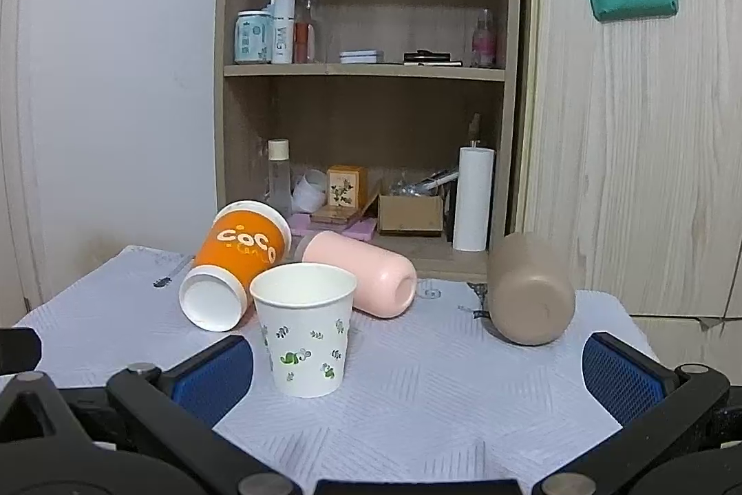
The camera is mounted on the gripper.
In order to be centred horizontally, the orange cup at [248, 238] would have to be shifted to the right.
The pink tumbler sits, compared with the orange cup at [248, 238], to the right in the photo.
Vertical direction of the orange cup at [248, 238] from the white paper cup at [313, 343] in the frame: up
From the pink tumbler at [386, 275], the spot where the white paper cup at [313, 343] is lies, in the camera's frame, 1.7 inches left, 1.4 inches down and 5.0 inches back.
